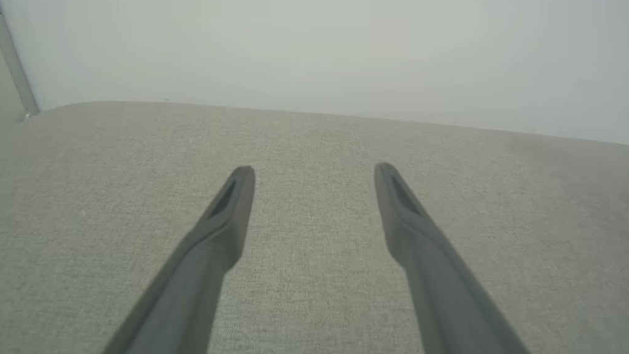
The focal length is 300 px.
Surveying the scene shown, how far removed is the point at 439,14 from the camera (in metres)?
0.54

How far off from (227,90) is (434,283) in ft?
2.09

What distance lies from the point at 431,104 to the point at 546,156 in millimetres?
274

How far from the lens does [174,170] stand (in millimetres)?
313

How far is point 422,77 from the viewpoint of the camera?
61.1 centimetres

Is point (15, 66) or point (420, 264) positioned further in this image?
point (15, 66)

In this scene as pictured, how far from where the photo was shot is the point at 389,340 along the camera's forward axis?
0.659 ft

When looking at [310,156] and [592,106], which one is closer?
[310,156]

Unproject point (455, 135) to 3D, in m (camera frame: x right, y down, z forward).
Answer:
(0.214, -0.063, 0.448)

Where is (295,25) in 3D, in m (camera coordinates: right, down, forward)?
(-0.036, -0.286, 0.551)

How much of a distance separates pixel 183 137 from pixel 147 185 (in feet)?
0.32

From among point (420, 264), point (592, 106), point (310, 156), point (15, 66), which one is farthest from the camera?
point (592, 106)

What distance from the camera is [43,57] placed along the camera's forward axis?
0.59m

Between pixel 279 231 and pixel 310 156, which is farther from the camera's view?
pixel 310 156

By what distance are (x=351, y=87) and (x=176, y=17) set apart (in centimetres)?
36.1

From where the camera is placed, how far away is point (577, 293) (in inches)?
9.21

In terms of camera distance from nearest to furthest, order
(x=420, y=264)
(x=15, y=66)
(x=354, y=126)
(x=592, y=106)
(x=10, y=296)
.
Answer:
(x=420, y=264) < (x=10, y=296) < (x=354, y=126) < (x=15, y=66) < (x=592, y=106)

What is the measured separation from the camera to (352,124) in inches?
17.69

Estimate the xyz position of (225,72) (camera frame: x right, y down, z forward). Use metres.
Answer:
(-0.182, -0.213, 0.608)

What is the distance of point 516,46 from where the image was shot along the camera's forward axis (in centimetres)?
57.4

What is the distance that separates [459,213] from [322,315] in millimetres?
172

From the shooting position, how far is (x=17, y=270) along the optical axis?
0.703ft

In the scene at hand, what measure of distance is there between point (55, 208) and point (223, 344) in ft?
0.64
